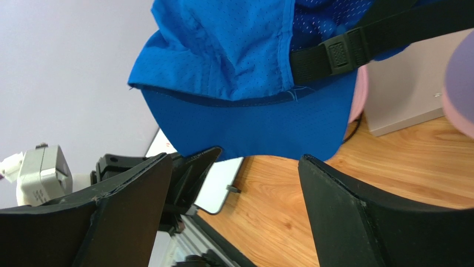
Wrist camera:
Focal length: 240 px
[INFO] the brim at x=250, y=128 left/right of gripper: Right
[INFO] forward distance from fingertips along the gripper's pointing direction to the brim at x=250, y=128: 80 mm
